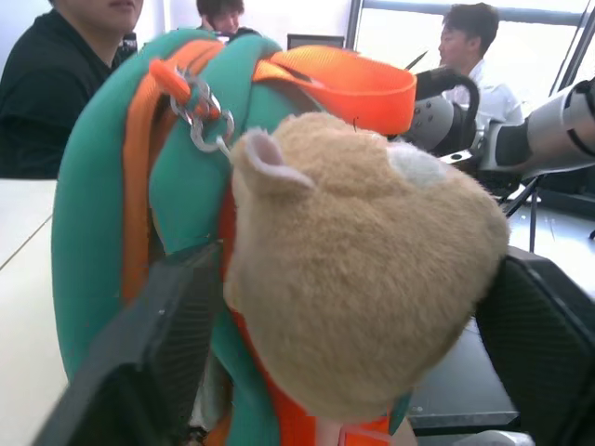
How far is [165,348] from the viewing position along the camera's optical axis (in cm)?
6.3

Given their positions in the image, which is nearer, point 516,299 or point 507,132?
point 516,299

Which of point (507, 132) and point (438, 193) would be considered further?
point (507, 132)

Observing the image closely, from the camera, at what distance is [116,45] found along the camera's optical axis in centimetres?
86.6

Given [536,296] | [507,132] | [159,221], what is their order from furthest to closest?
[507,132] > [159,221] > [536,296]

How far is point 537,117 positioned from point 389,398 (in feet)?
1.00

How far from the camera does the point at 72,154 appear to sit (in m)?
0.11

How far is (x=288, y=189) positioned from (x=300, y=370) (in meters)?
0.04

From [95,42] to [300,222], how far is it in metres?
0.98

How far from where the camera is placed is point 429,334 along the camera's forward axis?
75 millimetres

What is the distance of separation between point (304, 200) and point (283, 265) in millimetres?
15

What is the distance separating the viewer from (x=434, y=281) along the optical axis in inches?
2.94

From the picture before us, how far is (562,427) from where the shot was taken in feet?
0.21

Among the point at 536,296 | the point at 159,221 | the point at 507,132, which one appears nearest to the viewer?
the point at 536,296

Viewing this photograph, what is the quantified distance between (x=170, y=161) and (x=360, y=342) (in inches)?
2.89

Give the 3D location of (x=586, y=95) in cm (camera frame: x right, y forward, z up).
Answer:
(20.8, 26.0, 9.4)

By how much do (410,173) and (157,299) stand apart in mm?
60

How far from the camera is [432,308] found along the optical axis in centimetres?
7.4

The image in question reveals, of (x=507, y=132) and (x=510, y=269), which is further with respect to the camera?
(x=507, y=132)

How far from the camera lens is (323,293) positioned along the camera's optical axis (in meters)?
0.07

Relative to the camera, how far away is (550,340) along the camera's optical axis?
67 millimetres

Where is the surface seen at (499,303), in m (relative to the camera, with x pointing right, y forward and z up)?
(0.045, 0.081, -0.018)

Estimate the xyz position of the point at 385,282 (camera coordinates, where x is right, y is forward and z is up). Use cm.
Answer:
(1.7, 7.3, -1.1)
